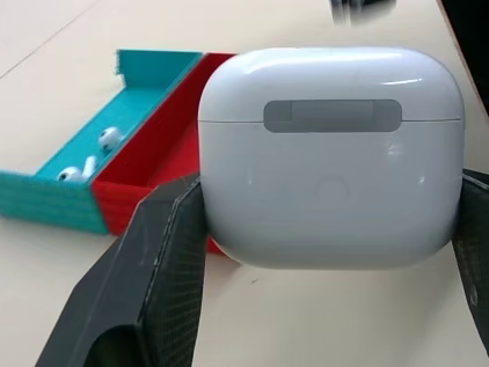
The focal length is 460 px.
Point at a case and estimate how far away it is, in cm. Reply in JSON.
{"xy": [330, 154], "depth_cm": 8.6}
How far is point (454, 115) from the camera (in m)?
0.085
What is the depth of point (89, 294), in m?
0.061
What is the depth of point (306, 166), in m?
0.086
